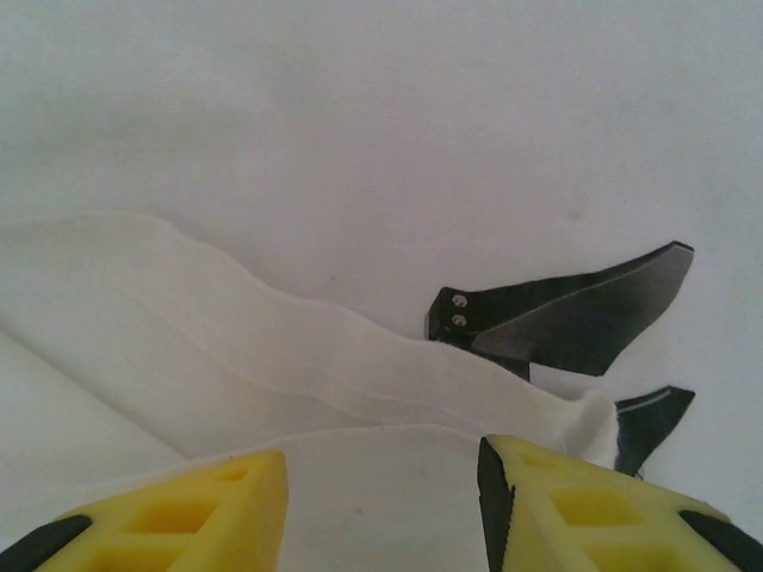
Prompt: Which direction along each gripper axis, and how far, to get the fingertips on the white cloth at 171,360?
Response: left: 47 millimetres, up: 12 millimetres and forward: 16 millimetres

